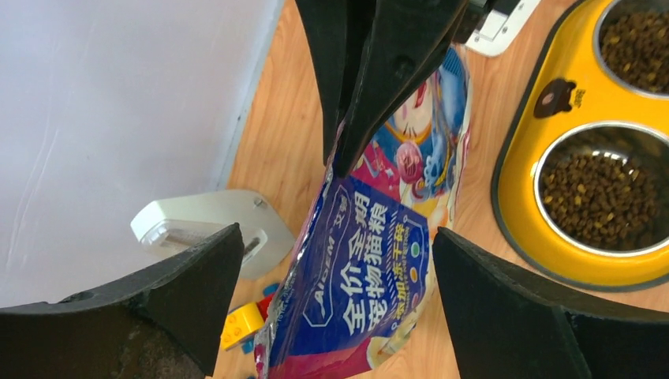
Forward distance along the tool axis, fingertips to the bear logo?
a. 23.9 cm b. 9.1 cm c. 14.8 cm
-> a
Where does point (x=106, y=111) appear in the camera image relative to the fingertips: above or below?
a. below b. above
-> b
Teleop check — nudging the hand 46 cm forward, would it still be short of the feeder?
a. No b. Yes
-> a
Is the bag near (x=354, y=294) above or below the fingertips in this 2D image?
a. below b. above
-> a
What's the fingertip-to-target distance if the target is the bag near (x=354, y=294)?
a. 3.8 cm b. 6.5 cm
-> b
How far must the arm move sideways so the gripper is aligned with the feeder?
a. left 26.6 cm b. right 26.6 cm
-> b
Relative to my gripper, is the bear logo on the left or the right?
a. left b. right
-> b
